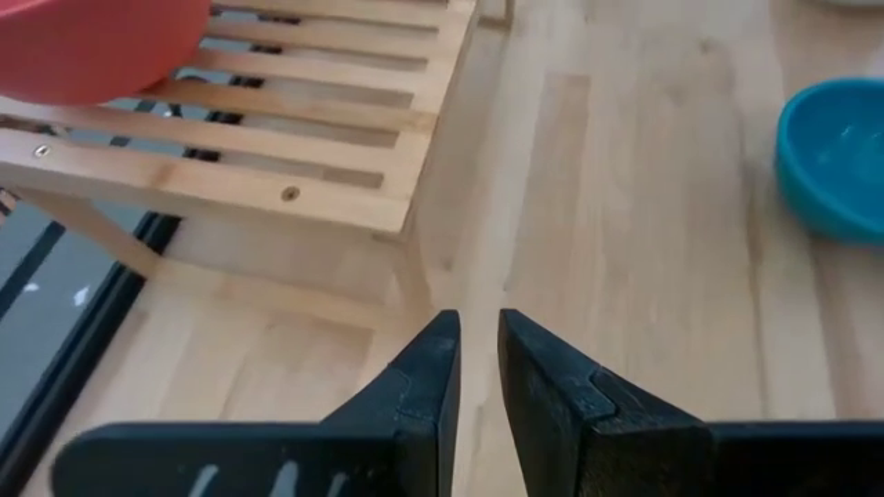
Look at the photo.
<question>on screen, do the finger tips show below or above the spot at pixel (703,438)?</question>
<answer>above</answer>
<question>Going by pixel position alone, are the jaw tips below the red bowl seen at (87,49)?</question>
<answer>yes</answer>
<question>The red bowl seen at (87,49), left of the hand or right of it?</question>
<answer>left</answer>
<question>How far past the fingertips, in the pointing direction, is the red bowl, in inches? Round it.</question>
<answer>4</answer>
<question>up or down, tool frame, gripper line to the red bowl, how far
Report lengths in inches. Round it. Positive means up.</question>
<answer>+3</answer>
